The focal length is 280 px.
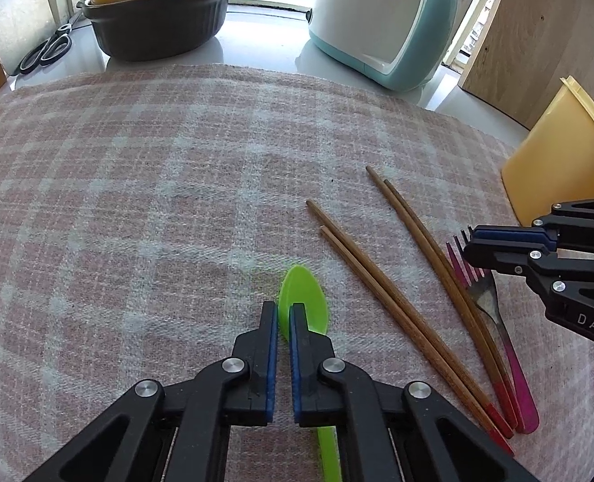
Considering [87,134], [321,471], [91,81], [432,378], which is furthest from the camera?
[91,81]

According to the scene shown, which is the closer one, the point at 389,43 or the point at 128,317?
the point at 128,317

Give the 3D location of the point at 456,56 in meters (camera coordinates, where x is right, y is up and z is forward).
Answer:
(0.288, 0.324, 0.351)

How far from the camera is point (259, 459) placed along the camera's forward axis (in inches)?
3.80

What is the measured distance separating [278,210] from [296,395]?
4.11 inches

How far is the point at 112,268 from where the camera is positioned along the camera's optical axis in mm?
120

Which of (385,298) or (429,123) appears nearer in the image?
(385,298)

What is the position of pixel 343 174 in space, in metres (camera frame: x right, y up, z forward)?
(0.030, 0.044, 0.178)

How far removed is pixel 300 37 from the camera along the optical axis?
28.1 centimetres

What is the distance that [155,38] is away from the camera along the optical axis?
183 mm

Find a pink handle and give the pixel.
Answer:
(517,384)

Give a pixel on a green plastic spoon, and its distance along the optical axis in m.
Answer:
[310, 297], 0.131 m

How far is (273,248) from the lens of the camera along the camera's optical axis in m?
0.14

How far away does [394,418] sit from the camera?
64mm

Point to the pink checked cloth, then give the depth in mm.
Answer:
(100, 204), 132 mm

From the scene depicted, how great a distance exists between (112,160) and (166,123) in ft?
0.15

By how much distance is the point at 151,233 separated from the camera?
133 mm

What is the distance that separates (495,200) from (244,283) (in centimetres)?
23.5

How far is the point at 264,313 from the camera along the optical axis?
0.356 feet

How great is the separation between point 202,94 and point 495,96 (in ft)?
1.46
